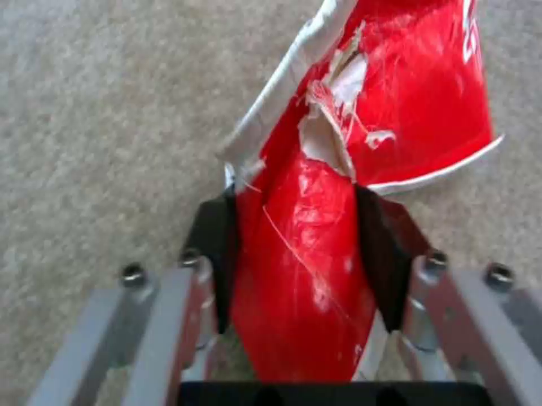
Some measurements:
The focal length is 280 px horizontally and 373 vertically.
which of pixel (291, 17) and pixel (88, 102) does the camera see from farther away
pixel (291, 17)
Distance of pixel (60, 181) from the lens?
123 mm
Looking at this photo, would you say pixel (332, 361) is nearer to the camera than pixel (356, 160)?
yes
